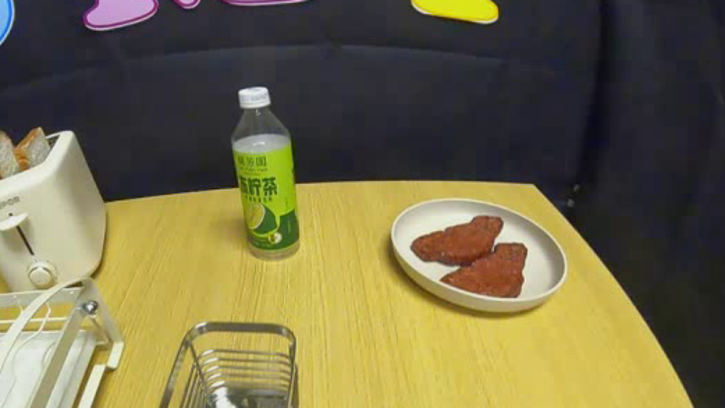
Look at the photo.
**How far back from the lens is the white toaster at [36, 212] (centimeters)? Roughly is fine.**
39 cm.

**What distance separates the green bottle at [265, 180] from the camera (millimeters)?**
453 mm.

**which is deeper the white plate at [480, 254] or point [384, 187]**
Point [384, 187].

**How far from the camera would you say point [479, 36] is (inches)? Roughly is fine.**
28 in.

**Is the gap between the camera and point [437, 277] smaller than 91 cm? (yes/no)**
Yes.

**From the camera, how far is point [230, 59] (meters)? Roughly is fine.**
0.66 m.

